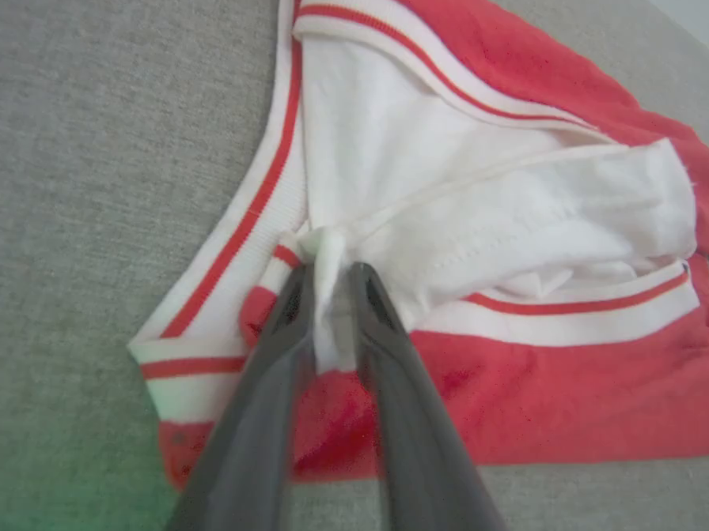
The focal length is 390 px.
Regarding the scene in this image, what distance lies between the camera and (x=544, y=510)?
0.12 m

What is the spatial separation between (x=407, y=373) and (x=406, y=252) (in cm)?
3.7

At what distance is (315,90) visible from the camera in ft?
0.35

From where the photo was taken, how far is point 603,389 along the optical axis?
0.13 meters

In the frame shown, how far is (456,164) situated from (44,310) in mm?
109

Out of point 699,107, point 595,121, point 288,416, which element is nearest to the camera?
point 288,416

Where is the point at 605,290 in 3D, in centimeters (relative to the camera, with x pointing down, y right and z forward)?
(0.8, 8.1, 13.1)

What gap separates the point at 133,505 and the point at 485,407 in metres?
0.09

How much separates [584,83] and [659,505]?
0.16 metres

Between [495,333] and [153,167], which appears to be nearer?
[153,167]

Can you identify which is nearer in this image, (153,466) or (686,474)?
(153,466)

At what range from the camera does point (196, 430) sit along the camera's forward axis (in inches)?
3.17

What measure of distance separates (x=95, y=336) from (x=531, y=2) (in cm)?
23.0

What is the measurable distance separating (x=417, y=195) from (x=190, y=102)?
0.217ft

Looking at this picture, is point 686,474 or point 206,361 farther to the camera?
point 686,474

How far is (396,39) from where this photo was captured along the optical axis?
0.11m

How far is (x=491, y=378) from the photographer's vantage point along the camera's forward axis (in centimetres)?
10.8

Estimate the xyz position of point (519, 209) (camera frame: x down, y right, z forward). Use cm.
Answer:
(-1.5, 4.4, 10.7)

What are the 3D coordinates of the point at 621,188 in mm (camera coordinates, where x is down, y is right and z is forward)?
(-22, 76, 115)

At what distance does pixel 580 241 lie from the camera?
0.12 metres

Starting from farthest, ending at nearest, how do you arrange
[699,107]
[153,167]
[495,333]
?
[699,107], [495,333], [153,167]

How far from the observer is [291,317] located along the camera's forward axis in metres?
0.08

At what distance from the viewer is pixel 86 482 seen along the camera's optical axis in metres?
0.07
